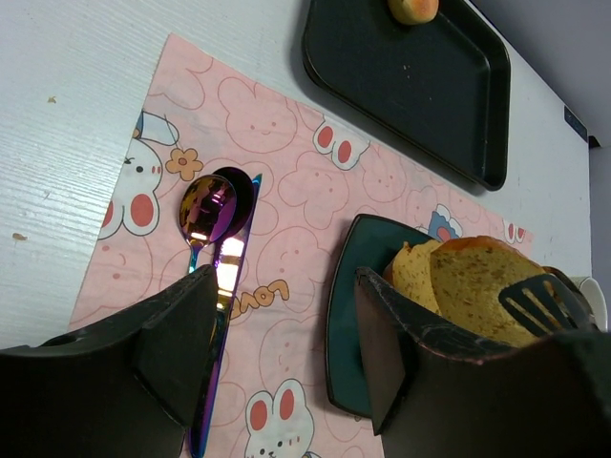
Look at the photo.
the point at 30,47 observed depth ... 9 inches
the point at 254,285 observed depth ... 12 inches
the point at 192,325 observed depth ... 4 inches
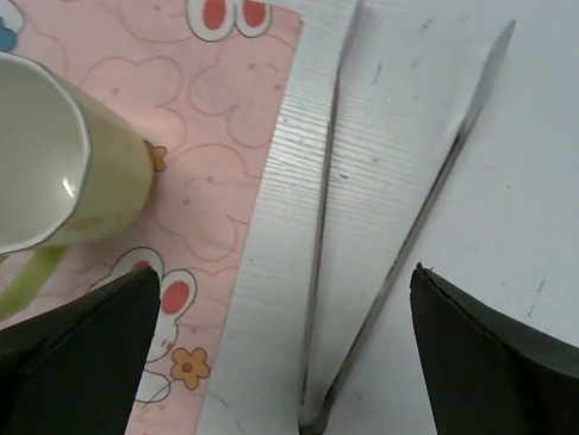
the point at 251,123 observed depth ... 12 inches
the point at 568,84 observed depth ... 11 inches
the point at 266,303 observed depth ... 12 inches
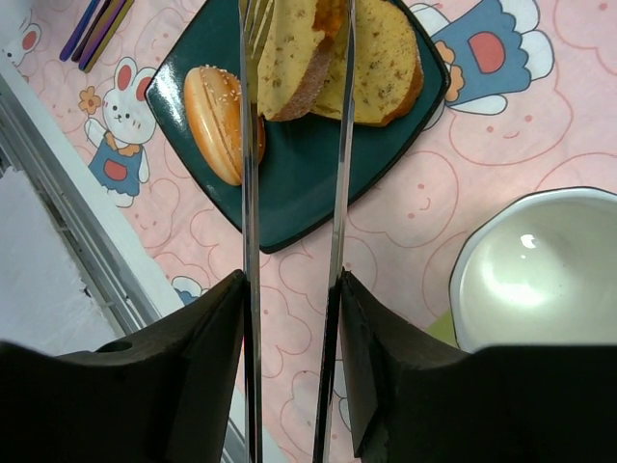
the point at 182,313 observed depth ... 4 inches
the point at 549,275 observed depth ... 9 inches
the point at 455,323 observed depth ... 6 inches
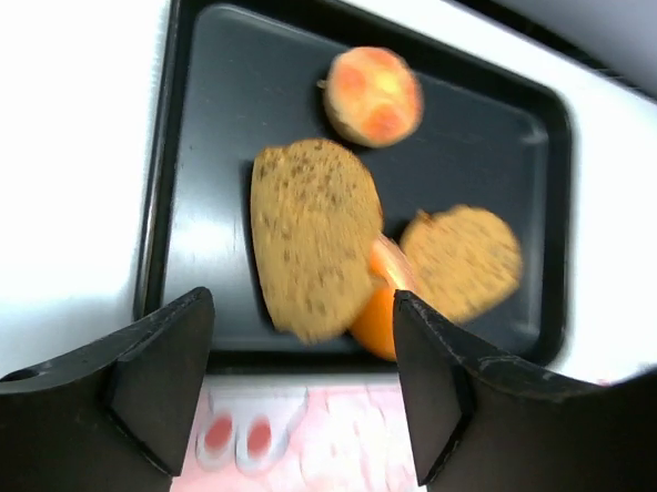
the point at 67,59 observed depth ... 9 inches
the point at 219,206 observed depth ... 10 inches
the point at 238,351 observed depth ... 10 inches
